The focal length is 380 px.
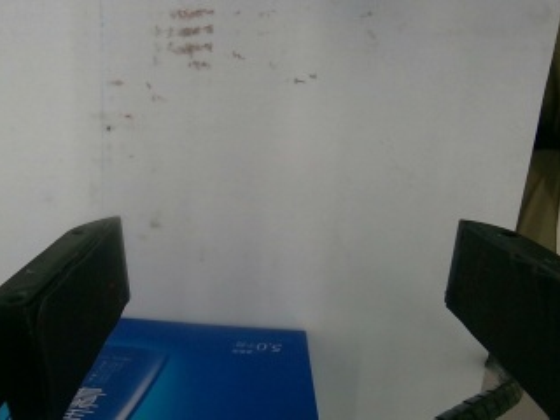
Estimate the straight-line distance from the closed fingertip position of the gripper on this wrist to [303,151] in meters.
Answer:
0.163

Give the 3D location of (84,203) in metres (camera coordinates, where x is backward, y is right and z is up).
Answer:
(-0.271, -0.145, 0.005)

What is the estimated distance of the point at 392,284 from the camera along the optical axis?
288mm

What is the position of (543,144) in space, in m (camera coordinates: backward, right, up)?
(-0.431, 0.282, 0.071)

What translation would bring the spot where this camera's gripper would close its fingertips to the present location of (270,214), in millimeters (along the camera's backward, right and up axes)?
(-162, -8, 4)

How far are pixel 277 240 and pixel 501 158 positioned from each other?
16.5cm

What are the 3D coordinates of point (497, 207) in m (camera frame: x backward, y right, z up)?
(-0.280, 0.153, 0.002)

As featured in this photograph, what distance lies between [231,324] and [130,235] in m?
0.103

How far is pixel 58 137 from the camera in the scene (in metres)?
0.262

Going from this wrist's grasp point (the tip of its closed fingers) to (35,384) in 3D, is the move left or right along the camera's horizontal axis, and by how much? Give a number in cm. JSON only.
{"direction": "left", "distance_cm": 4.0}

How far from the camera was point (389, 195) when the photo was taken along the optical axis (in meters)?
0.276

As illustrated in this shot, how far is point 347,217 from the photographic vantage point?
0.278 m

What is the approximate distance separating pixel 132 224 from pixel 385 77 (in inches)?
8.15

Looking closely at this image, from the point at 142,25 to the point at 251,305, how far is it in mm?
214

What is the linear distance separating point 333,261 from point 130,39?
0.212m

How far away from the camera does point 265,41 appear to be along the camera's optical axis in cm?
25.5

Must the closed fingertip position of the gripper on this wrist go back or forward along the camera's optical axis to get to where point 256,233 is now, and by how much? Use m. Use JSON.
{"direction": "forward", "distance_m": 0.164}

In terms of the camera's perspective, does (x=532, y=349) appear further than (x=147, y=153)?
No

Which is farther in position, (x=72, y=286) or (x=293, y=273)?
(x=293, y=273)

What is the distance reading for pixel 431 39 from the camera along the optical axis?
0.258 m

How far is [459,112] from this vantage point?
0.267 m

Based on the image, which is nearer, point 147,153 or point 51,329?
point 51,329

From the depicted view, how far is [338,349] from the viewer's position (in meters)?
0.296

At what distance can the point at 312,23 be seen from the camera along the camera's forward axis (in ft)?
0.832

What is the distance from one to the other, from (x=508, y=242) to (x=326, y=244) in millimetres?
201
